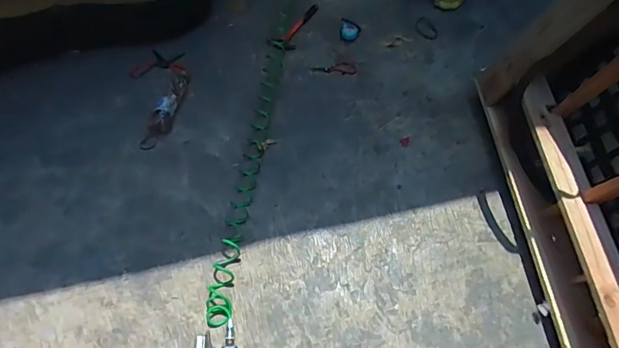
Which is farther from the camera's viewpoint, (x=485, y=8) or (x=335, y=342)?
(x=485, y=8)

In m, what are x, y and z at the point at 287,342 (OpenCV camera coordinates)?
(-0.057, 0.435, 1.099)

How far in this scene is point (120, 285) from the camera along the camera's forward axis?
1143 millimetres

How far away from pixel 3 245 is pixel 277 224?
760mm

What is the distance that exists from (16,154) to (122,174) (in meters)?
0.418

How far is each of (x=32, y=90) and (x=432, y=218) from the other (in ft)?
4.534

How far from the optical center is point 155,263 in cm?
117.2

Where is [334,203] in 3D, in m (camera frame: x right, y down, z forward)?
(0.075, 0.089, 1.270)

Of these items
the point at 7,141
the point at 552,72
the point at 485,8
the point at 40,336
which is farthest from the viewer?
the point at 485,8

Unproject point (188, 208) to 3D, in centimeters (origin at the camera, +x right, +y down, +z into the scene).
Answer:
(-35.0, 10.1, 122.8)

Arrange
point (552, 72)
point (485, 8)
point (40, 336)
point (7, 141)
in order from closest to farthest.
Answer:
1. point (40, 336)
2. point (552, 72)
3. point (7, 141)
4. point (485, 8)

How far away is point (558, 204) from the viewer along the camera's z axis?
111.1cm

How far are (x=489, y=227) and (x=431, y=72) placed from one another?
578 mm

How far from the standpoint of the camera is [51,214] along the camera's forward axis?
3.967ft

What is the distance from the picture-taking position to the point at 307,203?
1.266m

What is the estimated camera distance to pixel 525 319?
1.153 meters

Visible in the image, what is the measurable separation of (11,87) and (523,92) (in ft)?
5.291

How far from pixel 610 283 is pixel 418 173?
555 millimetres

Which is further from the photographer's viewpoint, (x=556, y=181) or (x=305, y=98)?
(x=305, y=98)

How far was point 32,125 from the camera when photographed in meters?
1.437

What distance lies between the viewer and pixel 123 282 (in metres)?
1.148

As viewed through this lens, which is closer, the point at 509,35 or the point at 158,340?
the point at 158,340

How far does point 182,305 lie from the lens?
1.125 metres
